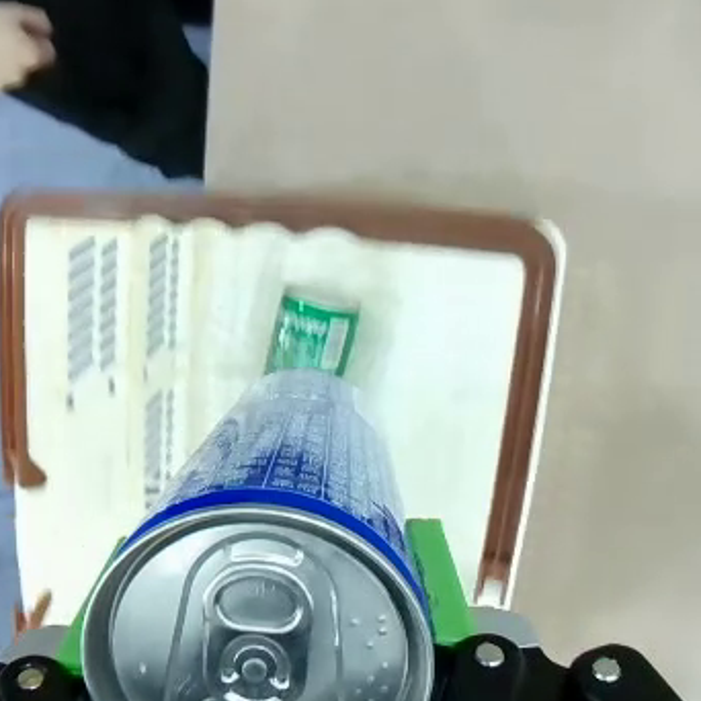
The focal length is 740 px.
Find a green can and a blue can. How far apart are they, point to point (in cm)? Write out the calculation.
Green can: at (314, 328), depth: about 45.0 cm
Blue can: at (255, 648), depth: about 10.6 cm
Offset in the image plane: about 6.9 cm
Depth offset = 45.0 - 10.6 = 34.4 cm
Distance = sqrt(offset in the image plane^2 + depth offset^2) = sqrt(6.9^2 + 34.4^2) = 35.1 cm
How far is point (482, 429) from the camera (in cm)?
47.2
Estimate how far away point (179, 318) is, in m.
0.514
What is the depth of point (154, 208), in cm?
30.4
